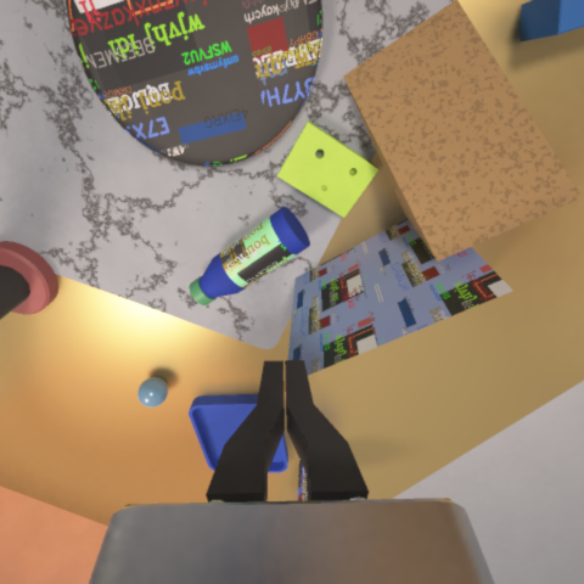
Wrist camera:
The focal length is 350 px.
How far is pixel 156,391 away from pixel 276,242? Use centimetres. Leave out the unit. 28
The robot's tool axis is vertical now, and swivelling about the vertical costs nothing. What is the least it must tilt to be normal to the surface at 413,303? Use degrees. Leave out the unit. 90
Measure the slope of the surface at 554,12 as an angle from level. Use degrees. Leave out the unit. 89
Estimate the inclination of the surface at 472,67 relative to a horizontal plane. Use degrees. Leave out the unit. 38
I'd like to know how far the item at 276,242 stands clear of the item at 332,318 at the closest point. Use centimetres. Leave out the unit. 3
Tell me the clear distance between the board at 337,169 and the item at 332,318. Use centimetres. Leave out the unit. 4
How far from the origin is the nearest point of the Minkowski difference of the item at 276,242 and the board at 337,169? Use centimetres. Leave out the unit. 2
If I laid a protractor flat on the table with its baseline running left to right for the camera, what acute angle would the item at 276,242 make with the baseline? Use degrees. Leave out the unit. 37
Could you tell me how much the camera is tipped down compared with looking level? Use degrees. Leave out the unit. 59
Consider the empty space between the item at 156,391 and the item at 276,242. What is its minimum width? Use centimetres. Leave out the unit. 16
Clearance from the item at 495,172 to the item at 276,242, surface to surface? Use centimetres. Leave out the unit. 9
